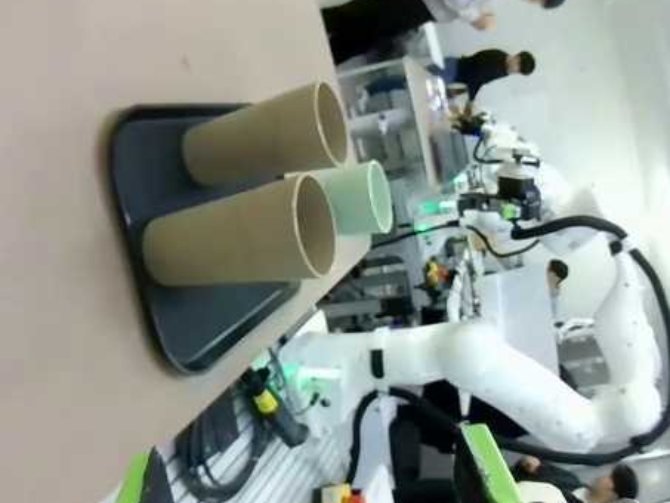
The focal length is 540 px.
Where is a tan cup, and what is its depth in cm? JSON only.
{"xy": [286, 133], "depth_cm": 48.6}
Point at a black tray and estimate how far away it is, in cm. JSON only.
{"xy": [197, 323], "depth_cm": 53.5}
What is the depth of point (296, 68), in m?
0.887
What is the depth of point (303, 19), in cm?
96.6
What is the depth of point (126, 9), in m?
0.494
